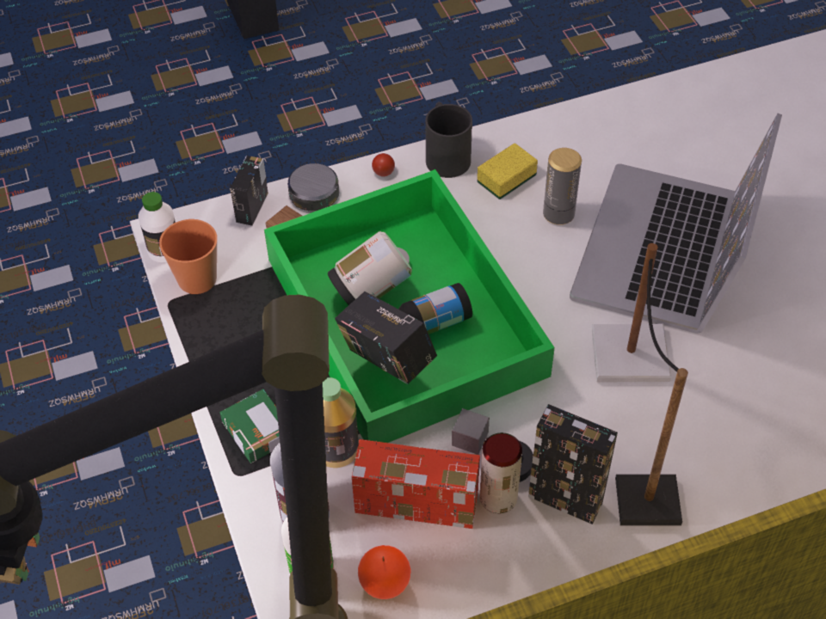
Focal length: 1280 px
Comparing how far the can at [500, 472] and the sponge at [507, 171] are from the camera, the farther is the sponge.
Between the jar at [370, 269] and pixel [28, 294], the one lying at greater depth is pixel [28, 294].
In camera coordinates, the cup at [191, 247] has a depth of 6.7 feet.
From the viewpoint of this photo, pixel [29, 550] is 8.3 feet away.
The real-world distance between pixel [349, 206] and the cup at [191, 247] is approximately 0.9 feet.
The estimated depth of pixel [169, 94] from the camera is 11.0 feet.
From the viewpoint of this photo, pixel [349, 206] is 6.7 feet away.
